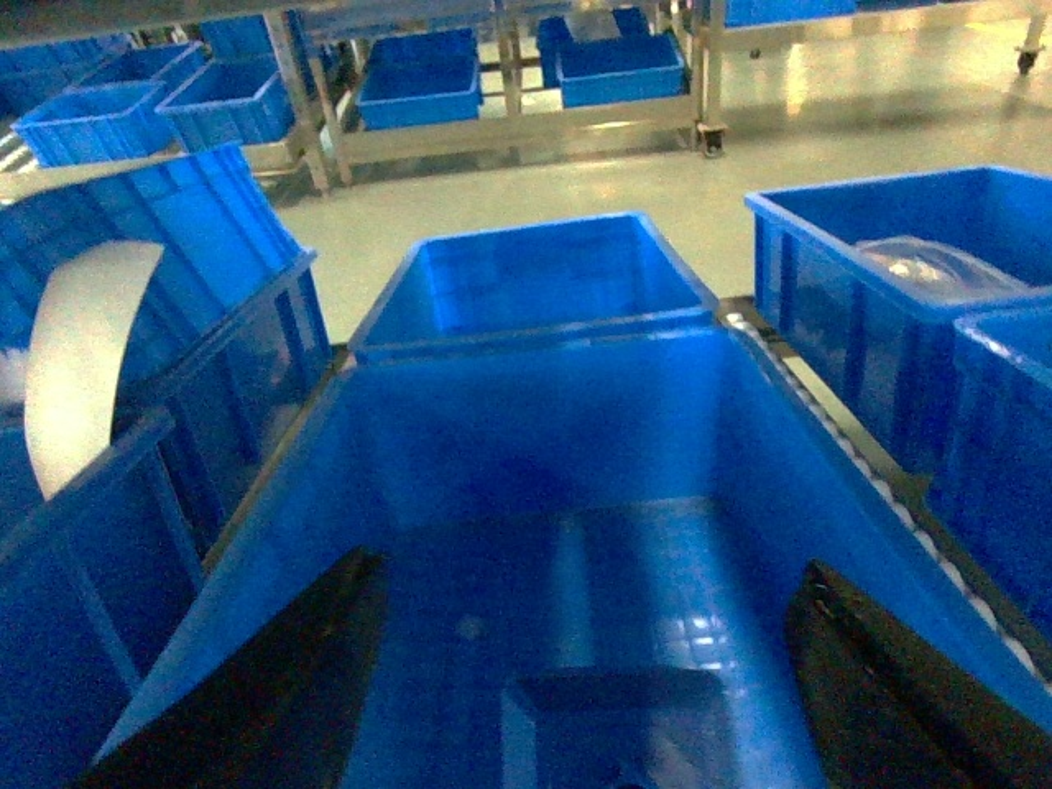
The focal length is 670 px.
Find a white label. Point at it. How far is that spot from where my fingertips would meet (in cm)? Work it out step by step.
Where the fingertips would meet: pixel (598, 560), depth ≈ 10.0 cm
White label: pixel (74, 364), depth ≈ 47.2 cm
Ahead = object depth - fingertip depth = 47.2 - 10.0 = 37.2 cm
Right of the fingertips ≈ -34.1 cm
Down from the fingertips ≈ -5.6 cm
Straight-line distance = √(ahead² + right² + down²) = √(37.2² + (-34.1)² + (-5.6)²) = 50.8 cm
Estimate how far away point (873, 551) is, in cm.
29.9
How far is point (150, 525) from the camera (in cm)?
49.3
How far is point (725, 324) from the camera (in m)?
0.531
